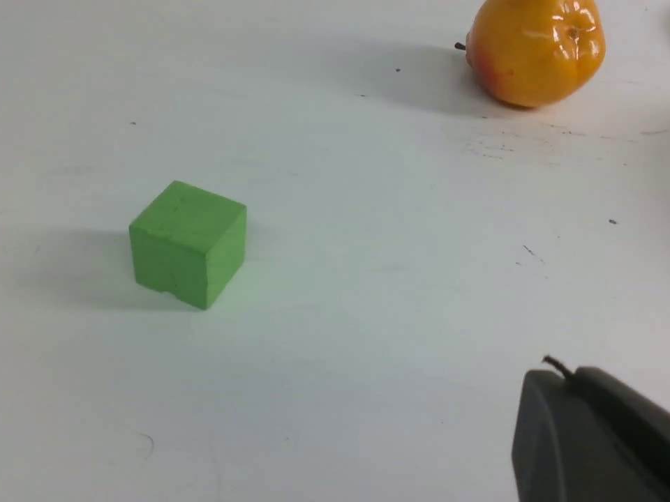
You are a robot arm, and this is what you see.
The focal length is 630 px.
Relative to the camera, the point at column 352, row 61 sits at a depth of 17.1 inches.
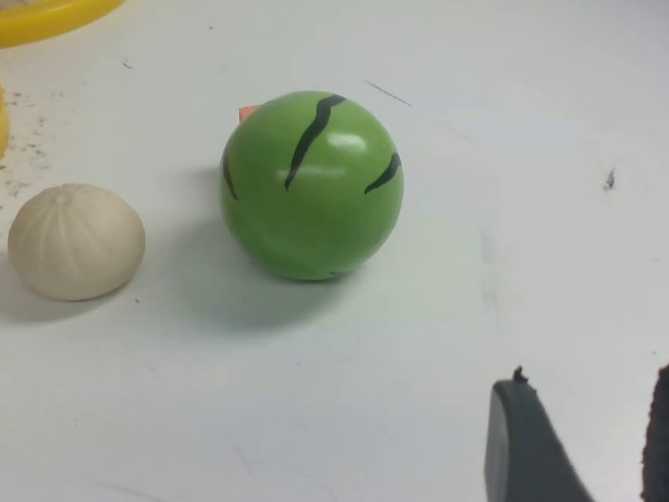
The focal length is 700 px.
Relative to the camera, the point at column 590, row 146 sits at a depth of 15.1 inches.
